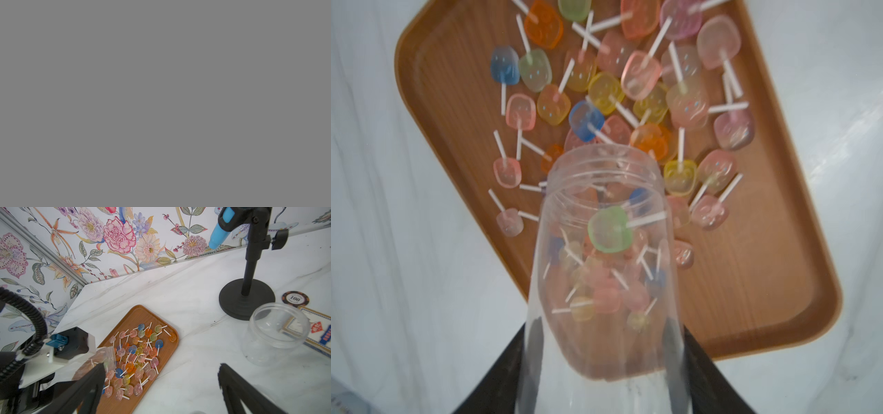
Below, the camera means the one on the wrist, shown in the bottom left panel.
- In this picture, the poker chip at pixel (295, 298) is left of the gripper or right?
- Right.
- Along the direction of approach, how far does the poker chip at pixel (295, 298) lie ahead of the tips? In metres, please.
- 0.166 m.
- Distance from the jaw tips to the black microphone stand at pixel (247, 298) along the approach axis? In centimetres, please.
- 18.9 cm.
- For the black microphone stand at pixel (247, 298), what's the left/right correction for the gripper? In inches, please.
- Right 7.8 in.
